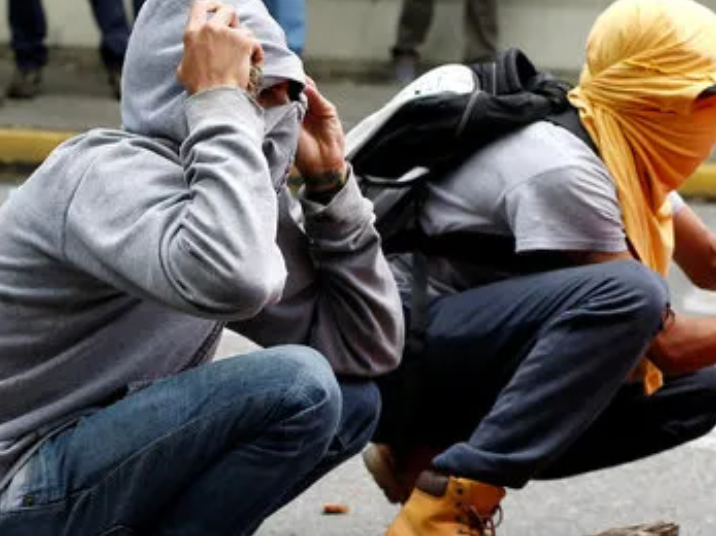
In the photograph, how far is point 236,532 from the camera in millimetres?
5746

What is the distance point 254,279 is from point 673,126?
2177mm

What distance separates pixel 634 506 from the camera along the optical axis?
8.43 metres

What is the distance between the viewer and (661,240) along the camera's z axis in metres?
7.49

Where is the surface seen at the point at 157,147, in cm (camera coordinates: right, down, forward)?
(-29, -18, 556)

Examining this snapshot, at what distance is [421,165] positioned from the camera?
7.34m

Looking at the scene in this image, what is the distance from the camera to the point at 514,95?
730 cm

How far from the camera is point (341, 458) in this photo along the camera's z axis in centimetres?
621

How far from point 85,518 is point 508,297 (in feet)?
5.91

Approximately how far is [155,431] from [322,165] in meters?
0.73

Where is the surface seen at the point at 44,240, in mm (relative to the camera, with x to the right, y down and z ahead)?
(-458, -41, 5521)

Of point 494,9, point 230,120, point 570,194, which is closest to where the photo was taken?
point 230,120

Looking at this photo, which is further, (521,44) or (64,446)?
(521,44)

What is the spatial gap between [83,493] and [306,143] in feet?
2.65

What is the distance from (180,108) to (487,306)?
1.83 meters

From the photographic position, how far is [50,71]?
18.5m

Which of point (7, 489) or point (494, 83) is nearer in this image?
point (7, 489)

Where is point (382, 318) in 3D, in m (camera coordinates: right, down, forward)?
(0.04, 0.09, 6.39)

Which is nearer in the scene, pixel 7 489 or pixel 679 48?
pixel 7 489

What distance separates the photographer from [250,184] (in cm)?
536

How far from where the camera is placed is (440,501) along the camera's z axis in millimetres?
7270

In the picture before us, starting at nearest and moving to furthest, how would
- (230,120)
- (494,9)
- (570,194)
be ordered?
(230,120) < (570,194) < (494,9)

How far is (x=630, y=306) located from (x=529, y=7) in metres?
11.9
